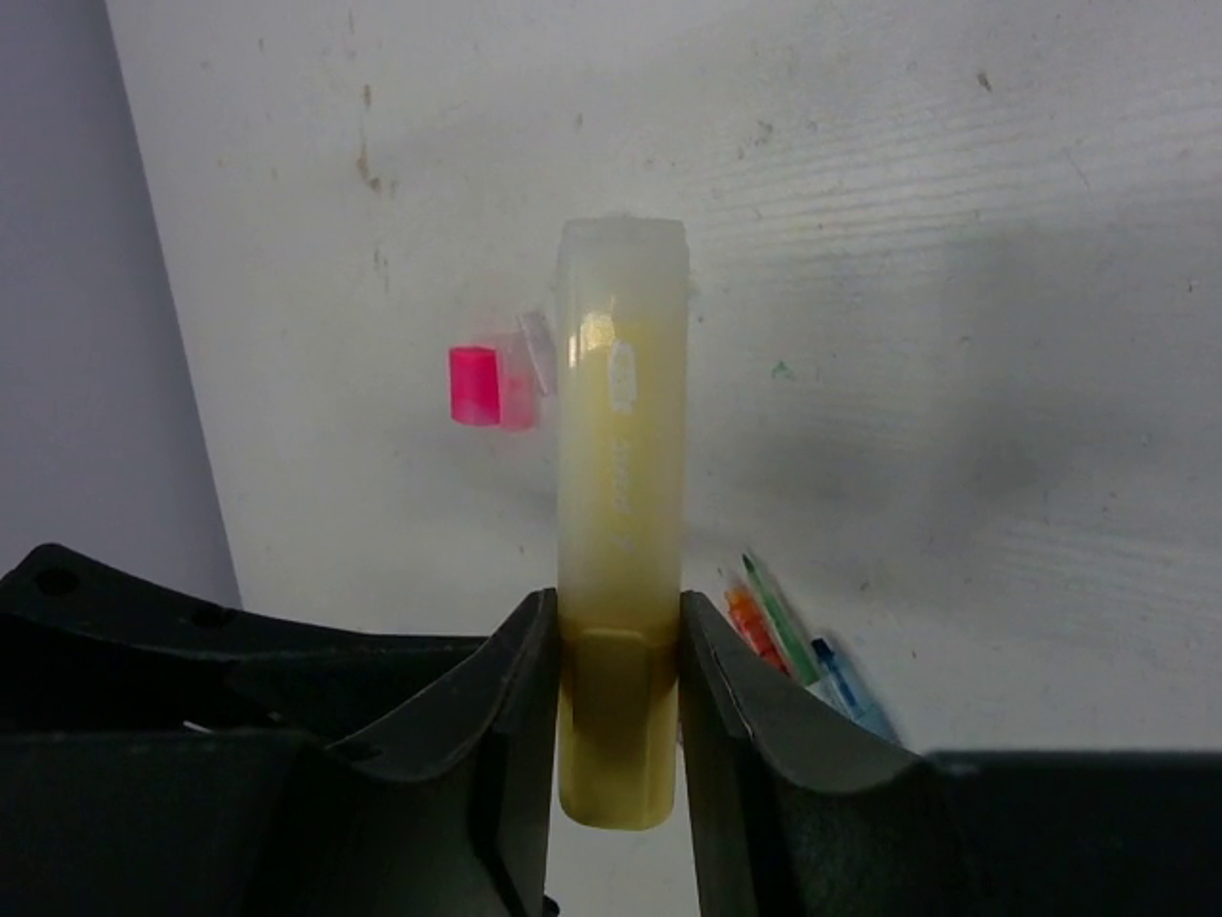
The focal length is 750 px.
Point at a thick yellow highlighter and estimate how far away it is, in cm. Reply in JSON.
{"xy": [621, 291], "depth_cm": 12.7}
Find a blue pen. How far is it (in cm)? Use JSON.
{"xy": [850, 692], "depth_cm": 23.3}
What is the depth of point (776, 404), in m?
0.231
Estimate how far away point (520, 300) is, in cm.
29.7
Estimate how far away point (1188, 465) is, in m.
0.164
